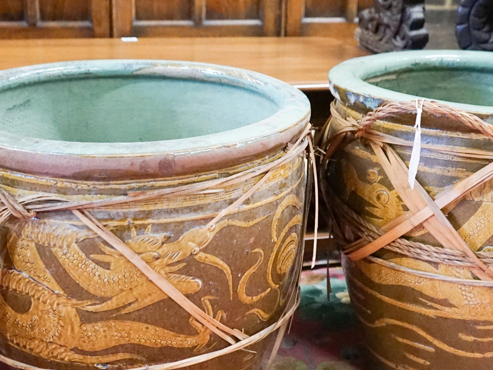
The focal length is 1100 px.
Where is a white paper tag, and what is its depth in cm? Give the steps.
Position in the image: (416, 145)
Endpoints: (411, 188), (421, 98)
Apparent span = √((421 - 411)² + (188 - 98)²) = 91 px
Physical span ≈ 14.1 cm
Distance from the camera = focal length × physical span / apparent span = 1100 × 14.1 / 91 = 170.4 cm
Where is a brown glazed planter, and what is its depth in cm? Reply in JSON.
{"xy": [172, 235], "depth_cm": 158.0}
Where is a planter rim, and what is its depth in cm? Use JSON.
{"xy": [104, 151], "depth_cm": 151.1}
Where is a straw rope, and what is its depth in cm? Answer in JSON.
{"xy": [448, 236], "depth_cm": 176.4}
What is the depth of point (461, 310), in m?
1.831
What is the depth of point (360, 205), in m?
1.863
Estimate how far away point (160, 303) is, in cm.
162.1
